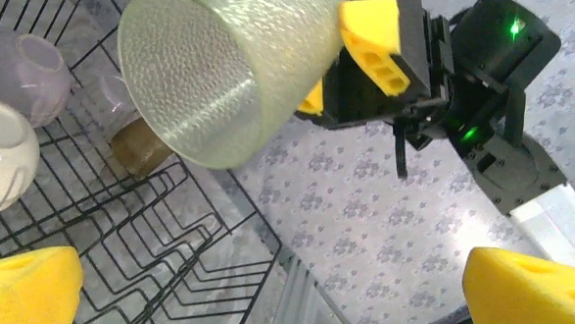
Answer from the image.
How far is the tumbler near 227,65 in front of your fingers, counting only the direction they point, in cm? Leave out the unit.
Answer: 11.4
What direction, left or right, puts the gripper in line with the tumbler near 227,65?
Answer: left
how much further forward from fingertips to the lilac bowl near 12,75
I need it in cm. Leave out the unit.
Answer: 29.8
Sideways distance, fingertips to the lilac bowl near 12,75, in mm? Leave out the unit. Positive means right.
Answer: -263
